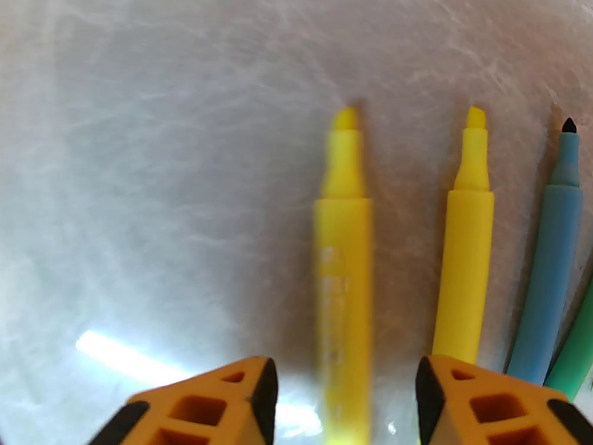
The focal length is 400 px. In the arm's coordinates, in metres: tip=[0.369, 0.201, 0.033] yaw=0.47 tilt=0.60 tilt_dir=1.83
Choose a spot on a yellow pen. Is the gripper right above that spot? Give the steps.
Yellow pen: at (343, 216)
Going straight down, the gripper lands at: (338, 343)
Gap right in the image ≈ 0.001 m
Gap up in the image ≈ 0.038 m
Image right, in the arm's axes = (cos(yaw), sin(yaw)) = (cos(0.47), sin(0.47)) = (0.892, 0.453)
Image up, in the arm's axes = (-sin(yaw), cos(yaw)) = (-0.453, 0.892)
Move = gap right × image right + gap up × image up = 0.001 × (0.892, 0.453) + 0.038 × (-0.453, 0.892) = (-0.016, 0.034) m
Goal = tip + move = (0.369, 0.201) + (-0.016, 0.034) = (0.353, 0.235) m
Length of the move = √((-0.016)² + 0.034²) = 0.038 m
Lined up (within 0.02 m)? 0.038 ≥ 0.02, so no
